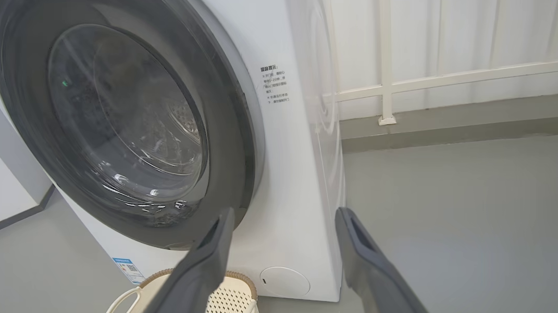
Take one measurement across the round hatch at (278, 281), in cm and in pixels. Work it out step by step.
True size: about 9.5 cm
Opposite edges: (262, 280), (309, 284)
Size in pixels = sqrt((309 - 262)^2 + (284 - 280)^2) = 47 px
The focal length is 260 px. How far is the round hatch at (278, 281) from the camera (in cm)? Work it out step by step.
Distance = focal length * true size / size in pixels = 260 * 9.5 / 47 = 52.6 cm
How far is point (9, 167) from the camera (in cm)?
120.5
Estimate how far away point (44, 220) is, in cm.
122.8
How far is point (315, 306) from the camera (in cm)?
52.8
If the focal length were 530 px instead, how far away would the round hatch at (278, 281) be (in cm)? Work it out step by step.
Distance = focal length * true size / size in pixels = 530 * 9.5 / 47 = 107.1 cm
